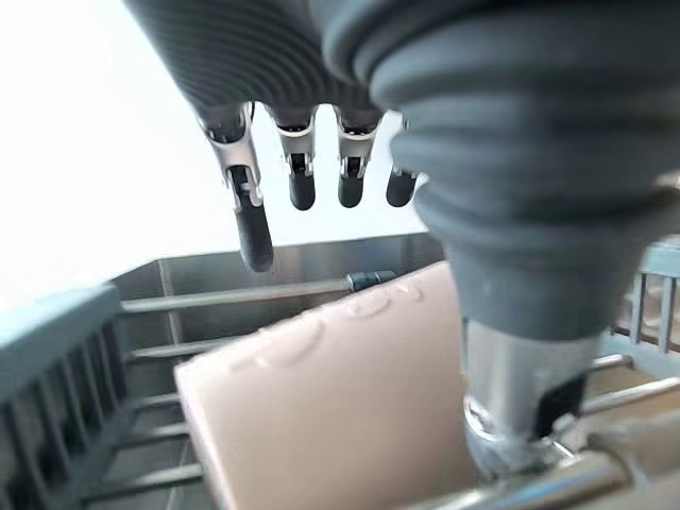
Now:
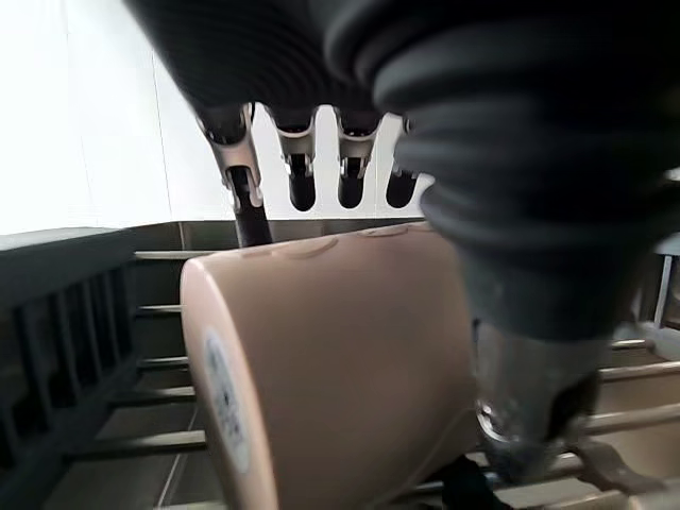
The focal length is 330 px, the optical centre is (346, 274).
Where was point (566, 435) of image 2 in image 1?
on the gripper
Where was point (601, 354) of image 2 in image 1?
on the gripper
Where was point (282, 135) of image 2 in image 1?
on the gripper
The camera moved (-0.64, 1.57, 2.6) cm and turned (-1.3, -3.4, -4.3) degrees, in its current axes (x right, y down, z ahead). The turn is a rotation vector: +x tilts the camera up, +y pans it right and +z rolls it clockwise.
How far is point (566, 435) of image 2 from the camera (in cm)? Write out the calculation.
Same point in image 1: it moves with the camera, so can't triangulate
Depth ~ 7.3 cm
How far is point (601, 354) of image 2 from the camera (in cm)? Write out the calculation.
Same point in image 1: it moves with the camera, so can't triangulate
Depth ~ 6.2 cm
